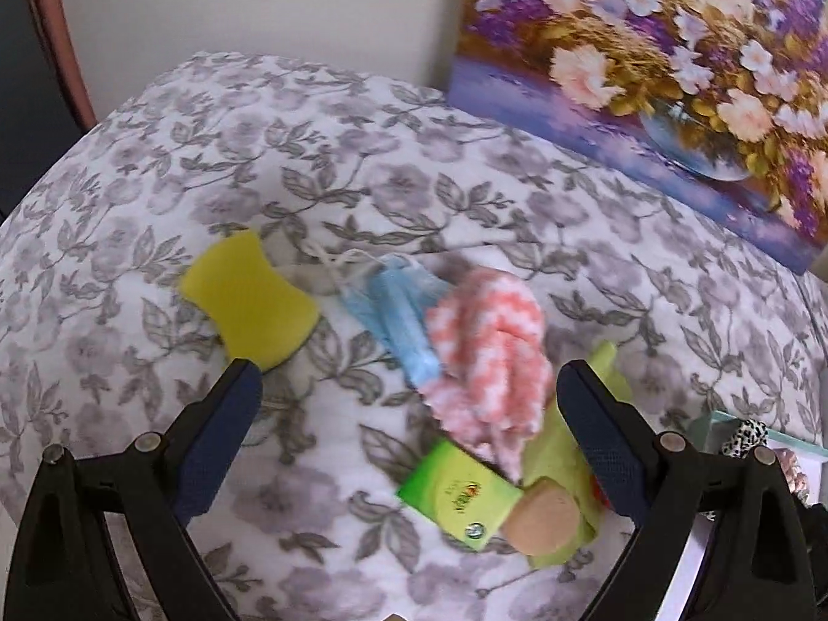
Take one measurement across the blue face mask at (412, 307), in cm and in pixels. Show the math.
True size: about 6.7 cm
Edge pixels: (375, 339), (445, 280)
Apparent size = sqrt((445 - 375)^2 + (339 - 280)^2) = 92 px
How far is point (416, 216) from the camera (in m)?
0.34
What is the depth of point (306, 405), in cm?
23.9
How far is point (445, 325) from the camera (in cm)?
24.1
